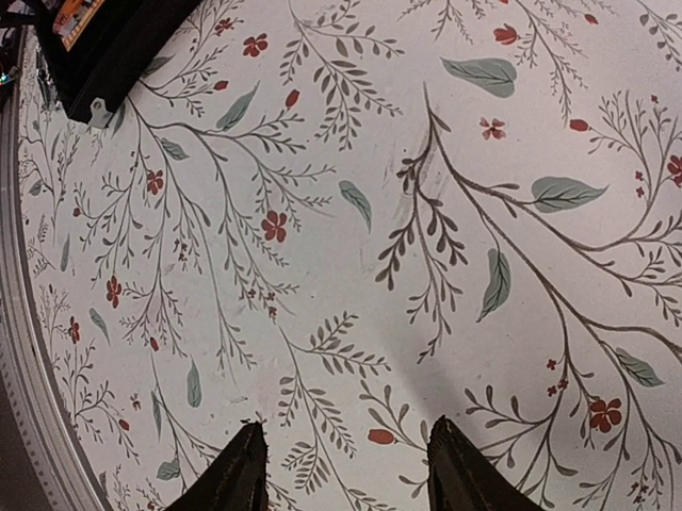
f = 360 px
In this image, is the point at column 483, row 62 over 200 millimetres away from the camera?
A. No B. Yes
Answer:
A
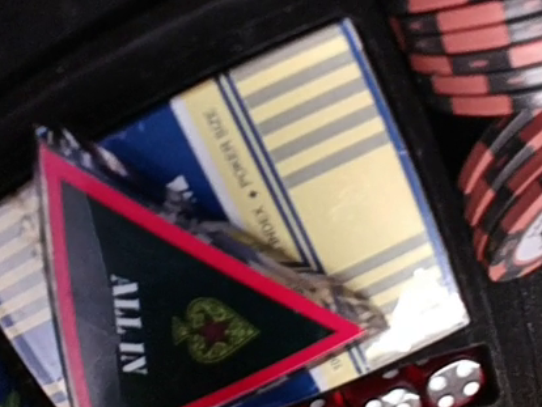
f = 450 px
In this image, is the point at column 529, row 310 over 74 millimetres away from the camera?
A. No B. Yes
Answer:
B
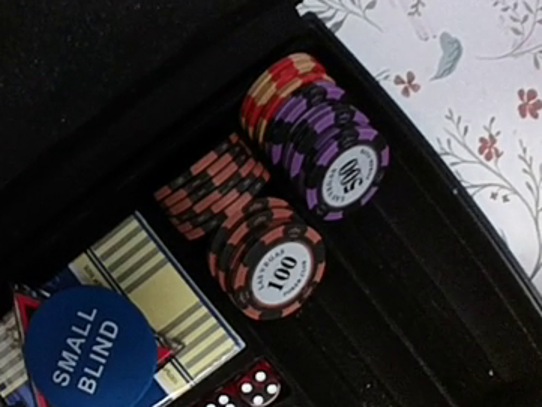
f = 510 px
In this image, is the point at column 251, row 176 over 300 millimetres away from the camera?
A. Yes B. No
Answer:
B
